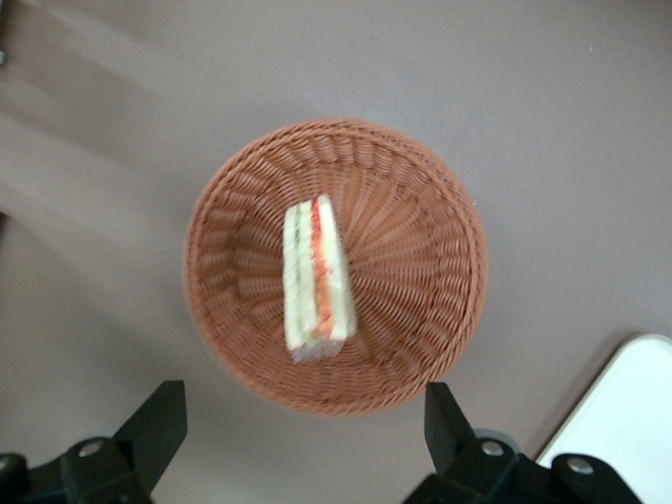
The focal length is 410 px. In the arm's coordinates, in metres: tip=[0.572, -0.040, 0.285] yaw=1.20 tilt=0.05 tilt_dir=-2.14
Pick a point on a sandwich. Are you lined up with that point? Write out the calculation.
Sandwich: at (313, 275)
Spot straight below the gripper: (334, 286)
Gap right in the image ~ -0.019 m
Gap up in the image ~ 0.008 m
Image right, in the arm's axes = (cos(yaw), sin(yaw)) = (cos(1.20), sin(1.20)) = (0.362, 0.932)
Image up, in the arm's axes = (-sin(yaw), cos(yaw)) = (-0.932, 0.362)
Move = gap right * image right + gap up * image up = -0.019 * (0.362, 0.932) + 0.008 * (-0.932, 0.362) = (-0.014, -0.015) m
Goal = tip + move = (0.572, -0.040) + (-0.014, -0.015) = (0.558, -0.055) m
Length of the move = sqrt((-0.014)**2 + (-0.015)**2) = 0.021 m
Lined up (within 0.02 m)? 0.021 >= 0.02, so no
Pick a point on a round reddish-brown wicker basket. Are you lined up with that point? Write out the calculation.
Round reddish-brown wicker basket: at (420, 232)
Spot straight below the gripper: (334, 286)
Gap right in the image ~ 0.083 m
Gap up in the image ~ 0.037 m
Image right, in the arm's axes = (cos(yaw), sin(yaw)) = (cos(1.20), sin(1.20)) = (0.362, 0.932)
Image up, in the arm's axes = (-sin(yaw), cos(yaw)) = (-0.932, 0.362)
Move = gap right * image right + gap up * image up = 0.083 * (0.362, 0.932) + 0.037 * (-0.932, 0.362) = (-0.004, 0.091) m
Goal = tip + move = (0.572, -0.040) + (-0.004, 0.091) = (0.568, 0.051) m
Length of the move = sqrt((-0.004)**2 + 0.091**2) = 0.091 m
Lined up (within 0.02 m)? 0.091 >= 0.02, so no
